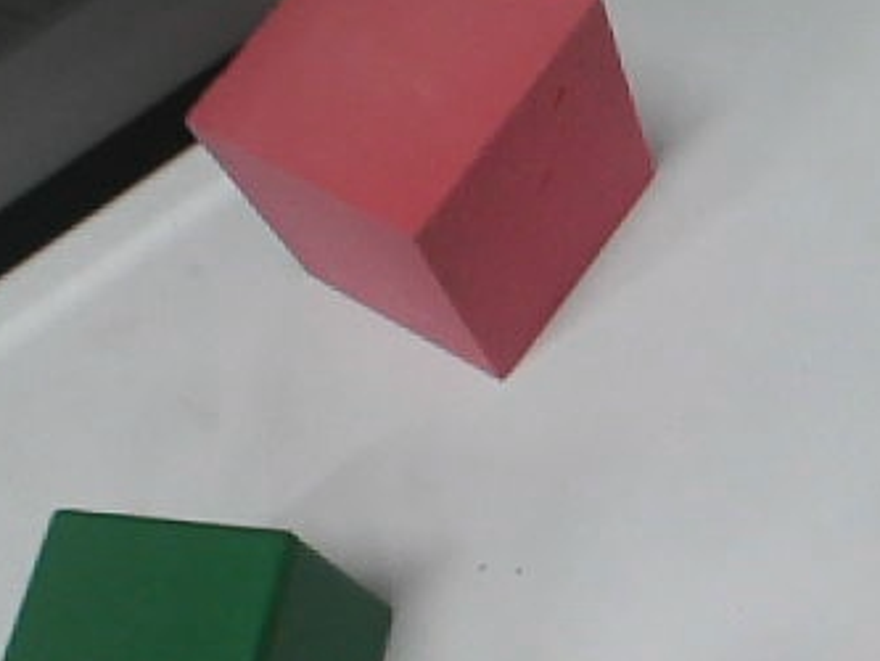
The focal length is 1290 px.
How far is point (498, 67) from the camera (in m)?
0.237
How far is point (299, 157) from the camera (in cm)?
24.2
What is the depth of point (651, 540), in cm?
25.9
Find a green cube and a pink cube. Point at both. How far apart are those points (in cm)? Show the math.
Green cube: at (260, 643), depth ≈ 21.7 cm
Pink cube: at (426, 120), depth ≈ 23.7 cm
Gap in the image plane ≈ 9.6 cm
Depth gap = 23.7 − 21.7 = 2.0 cm
Distance = √(gap in the image plane² + depth gap²) = √(9.6² + 2.0²) = 9.8 cm
